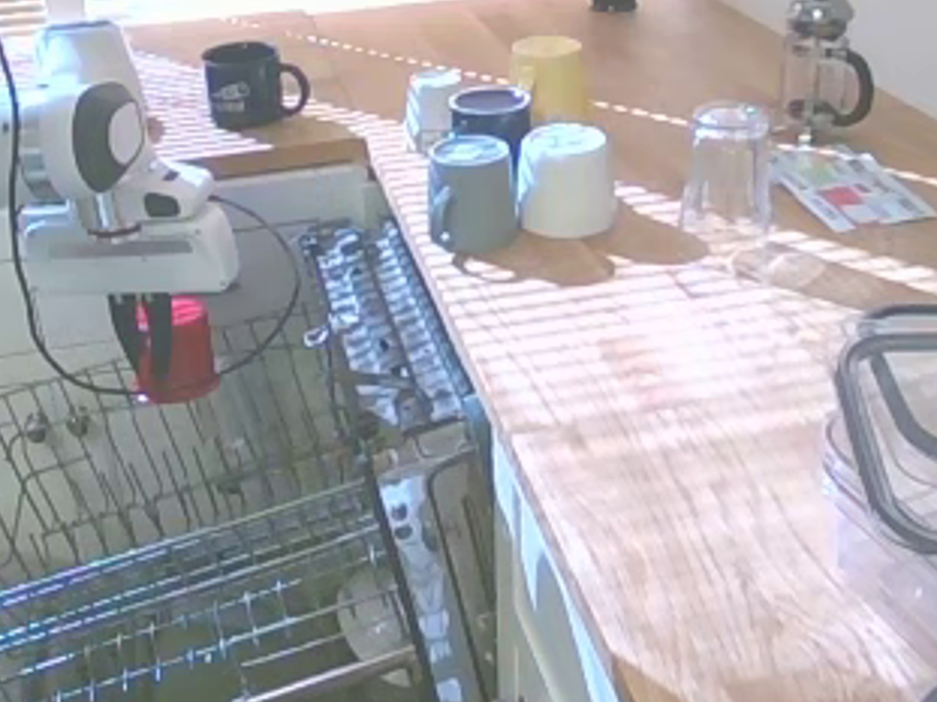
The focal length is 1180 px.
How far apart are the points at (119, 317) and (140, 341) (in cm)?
3.0
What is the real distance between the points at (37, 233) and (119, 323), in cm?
11.4
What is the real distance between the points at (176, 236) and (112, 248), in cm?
6.5
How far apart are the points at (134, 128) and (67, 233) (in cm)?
15.7
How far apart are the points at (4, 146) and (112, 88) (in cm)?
9.7
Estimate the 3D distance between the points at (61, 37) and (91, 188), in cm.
13.3
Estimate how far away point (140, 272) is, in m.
1.081
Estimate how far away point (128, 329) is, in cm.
111.6
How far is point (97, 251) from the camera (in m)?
1.081
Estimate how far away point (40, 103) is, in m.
0.924
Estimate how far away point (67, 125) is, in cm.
91.7
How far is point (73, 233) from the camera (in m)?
1.079
